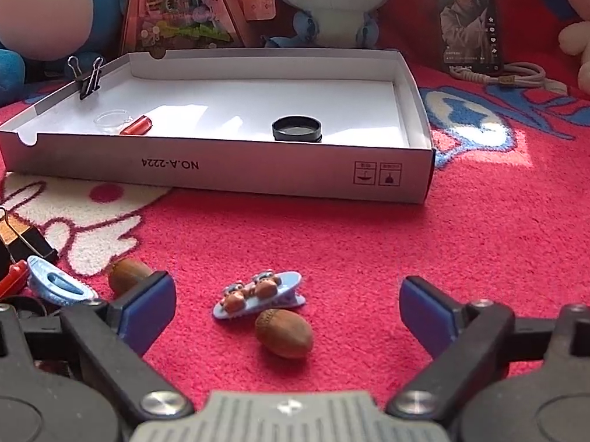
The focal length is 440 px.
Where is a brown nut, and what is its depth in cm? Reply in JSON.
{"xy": [285, 332], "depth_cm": 15.0}
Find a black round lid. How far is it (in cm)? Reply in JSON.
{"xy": [291, 127], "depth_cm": 30.6}
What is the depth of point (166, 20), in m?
0.500
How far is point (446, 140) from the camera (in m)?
0.313
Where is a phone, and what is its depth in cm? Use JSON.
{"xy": [470, 43], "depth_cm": 47.9}
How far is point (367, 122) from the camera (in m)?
0.344
